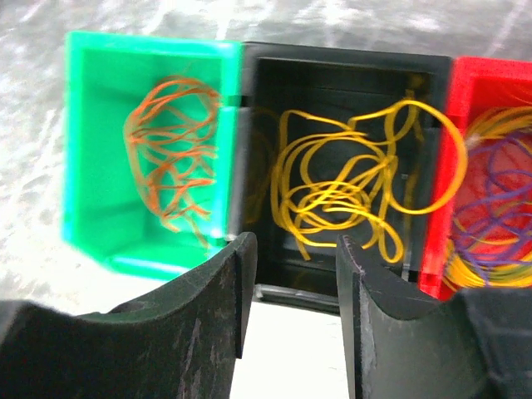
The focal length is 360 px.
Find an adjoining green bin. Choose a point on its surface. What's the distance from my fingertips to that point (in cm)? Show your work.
Where the fingertips would meet: at (295, 243), depth: about 14.9 cm
Adjoining green bin: at (118, 62), depth: about 24.8 cm
Ahead = object depth - fingertip depth = 24.8 - 14.9 = 9.9 cm
Right of the fingertips: about -12.7 cm
Down from the fingertips: about -11.2 cm
Distance = sqrt(ahead^2 + right^2 + down^2) = sqrt(9.9^2 + (-12.7)^2 + (-11.2)^2) = 19.6 cm
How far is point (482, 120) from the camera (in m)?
0.25
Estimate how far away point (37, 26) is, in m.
0.33
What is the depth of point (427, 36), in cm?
26.6
